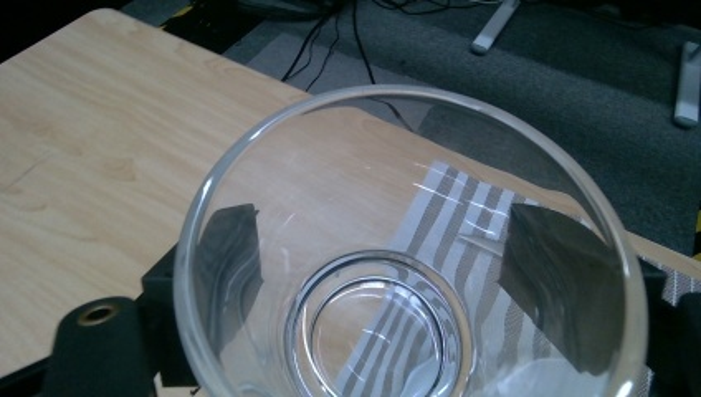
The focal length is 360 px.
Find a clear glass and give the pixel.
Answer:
[409, 248]

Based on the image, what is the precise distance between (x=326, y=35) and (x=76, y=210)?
1.38 metres

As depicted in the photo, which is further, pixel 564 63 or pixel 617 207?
pixel 564 63

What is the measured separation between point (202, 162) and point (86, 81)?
7.53 inches

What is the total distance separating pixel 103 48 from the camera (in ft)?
1.43

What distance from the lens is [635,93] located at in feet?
4.42

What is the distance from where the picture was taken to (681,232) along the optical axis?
105.6cm

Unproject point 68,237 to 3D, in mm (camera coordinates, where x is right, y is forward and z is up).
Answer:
(-243, 307, -34)

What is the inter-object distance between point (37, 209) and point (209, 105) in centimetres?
18.4

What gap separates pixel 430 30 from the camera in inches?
60.04

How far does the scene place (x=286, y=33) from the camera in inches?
59.26

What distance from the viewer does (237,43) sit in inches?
57.62

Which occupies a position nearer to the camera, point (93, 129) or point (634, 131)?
point (93, 129)

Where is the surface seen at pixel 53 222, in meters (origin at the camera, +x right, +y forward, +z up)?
(-0.261, 0.314, -0.021)

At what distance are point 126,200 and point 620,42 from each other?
6.296 ft

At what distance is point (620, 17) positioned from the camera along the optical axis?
1.55 m

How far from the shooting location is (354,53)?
1448mm
